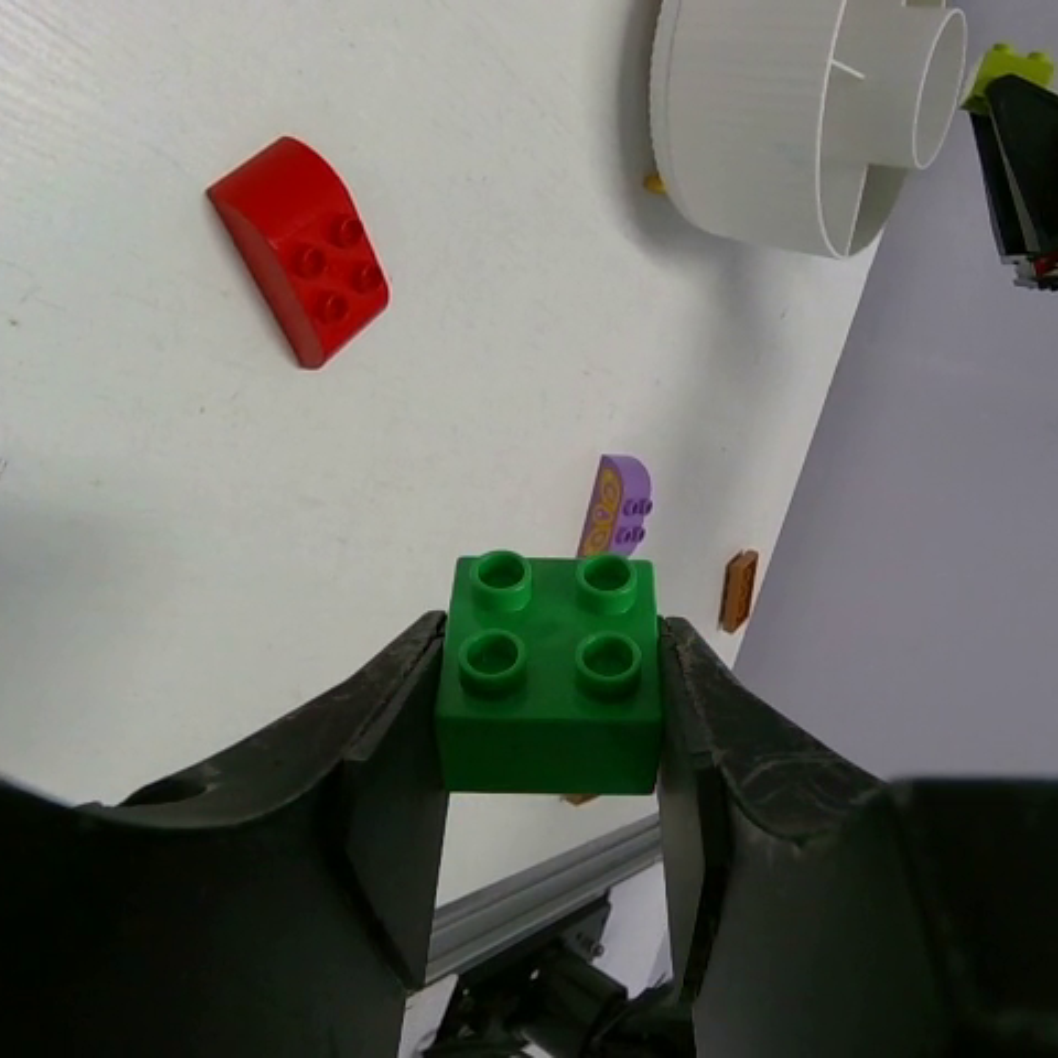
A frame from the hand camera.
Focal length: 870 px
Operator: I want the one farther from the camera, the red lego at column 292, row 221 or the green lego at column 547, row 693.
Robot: Probably the red lego.
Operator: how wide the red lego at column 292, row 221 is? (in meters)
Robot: I'd say 0.036 meters.
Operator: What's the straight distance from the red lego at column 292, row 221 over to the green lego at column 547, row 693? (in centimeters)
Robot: roughly 18.4 centimeters
